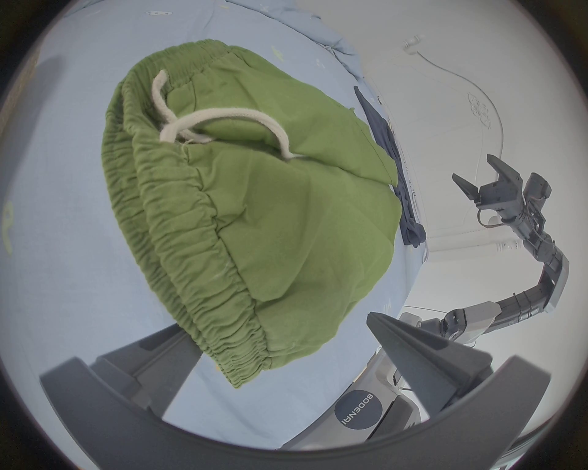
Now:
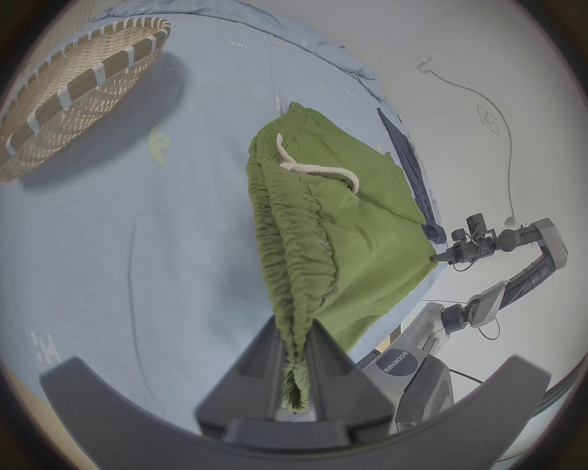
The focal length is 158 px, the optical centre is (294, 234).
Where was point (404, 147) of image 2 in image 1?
[383, 133]
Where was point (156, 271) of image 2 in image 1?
out of view
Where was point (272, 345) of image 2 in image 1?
on the gripper
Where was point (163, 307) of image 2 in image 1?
out of view
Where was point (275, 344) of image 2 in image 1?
on the gripper
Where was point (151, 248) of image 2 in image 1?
out of view
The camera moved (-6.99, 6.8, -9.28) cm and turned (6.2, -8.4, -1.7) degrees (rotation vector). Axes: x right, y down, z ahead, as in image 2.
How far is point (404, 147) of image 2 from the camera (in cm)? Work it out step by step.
Match in image 1: (383, 133)
Lens distortion: too large to triangulate
Depth by eye: about 58.4 cm
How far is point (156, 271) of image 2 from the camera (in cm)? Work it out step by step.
Match in image 1: out of view, so can't triangulate
Depth by eye: about 9.7 cm
